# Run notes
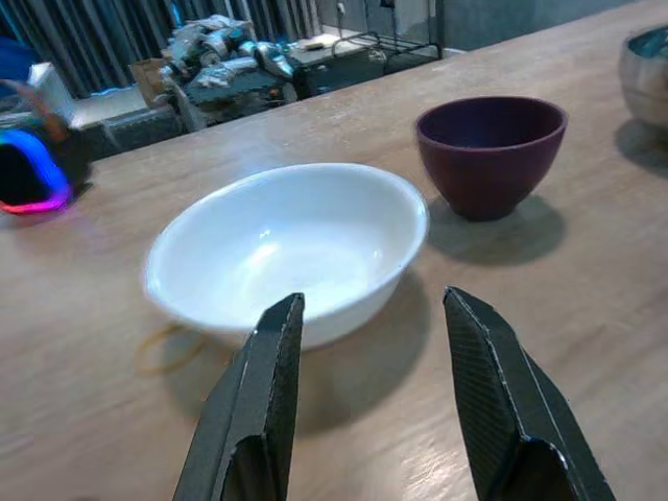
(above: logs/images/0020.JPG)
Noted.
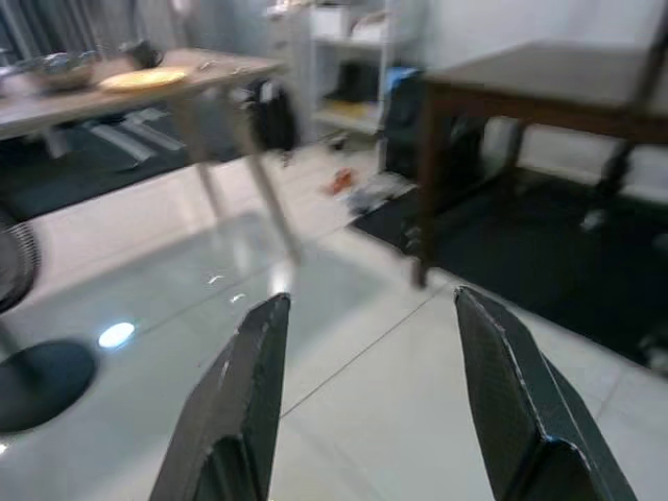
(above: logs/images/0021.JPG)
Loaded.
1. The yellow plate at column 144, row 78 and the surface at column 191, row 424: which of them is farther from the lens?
The yellow plate at column 144, row 78.
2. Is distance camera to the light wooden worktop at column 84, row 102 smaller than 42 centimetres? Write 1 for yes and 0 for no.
0
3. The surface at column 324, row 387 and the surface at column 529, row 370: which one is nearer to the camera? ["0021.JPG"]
Going with the surface at column 529, row 370.
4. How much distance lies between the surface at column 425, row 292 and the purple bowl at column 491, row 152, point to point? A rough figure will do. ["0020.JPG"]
I'd say 9 centimetres.
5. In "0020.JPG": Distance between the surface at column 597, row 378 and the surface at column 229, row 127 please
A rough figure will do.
About 50 centimetres, straight-line.
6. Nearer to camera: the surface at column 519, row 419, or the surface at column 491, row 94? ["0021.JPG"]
The surface at column 519, row 419 is nearer.
